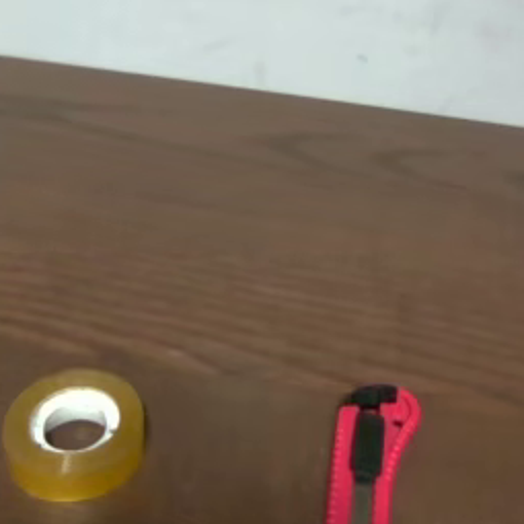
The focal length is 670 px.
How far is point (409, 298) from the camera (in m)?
0.391
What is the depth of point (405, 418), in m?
0.306
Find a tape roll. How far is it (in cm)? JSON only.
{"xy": [56, 473], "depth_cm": 25.8}
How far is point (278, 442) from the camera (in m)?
0.298
